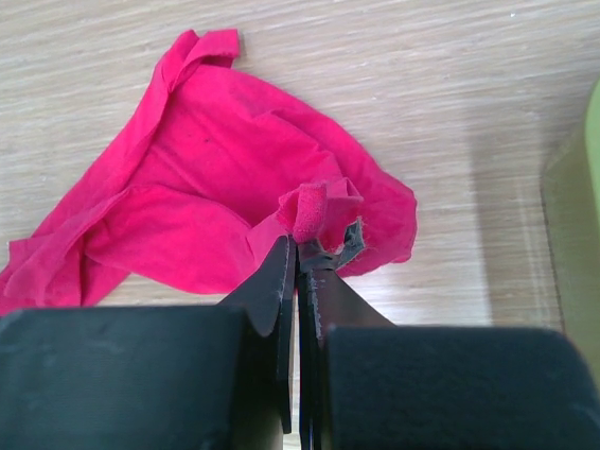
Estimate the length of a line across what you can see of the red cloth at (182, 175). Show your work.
Real size ≈ 26.7 cm
Edges: (170, 49), (194, 292)
Size in pixels = √((194 − 170)² + (292 − 49)²) = 244 px
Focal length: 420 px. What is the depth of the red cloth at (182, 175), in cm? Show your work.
Depth = focal length × real size ÷ size in pixels = 420 × 26.7 ÷ 244 = 46.0 cm
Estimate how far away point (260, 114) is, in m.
0.429
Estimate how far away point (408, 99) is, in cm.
43.1
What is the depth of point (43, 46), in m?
0.574
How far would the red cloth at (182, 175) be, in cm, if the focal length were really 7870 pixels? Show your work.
Depth = focal length × real size ÷ size in pixels = 7870 × 26.7 ÷ 244 = 861.2 cm
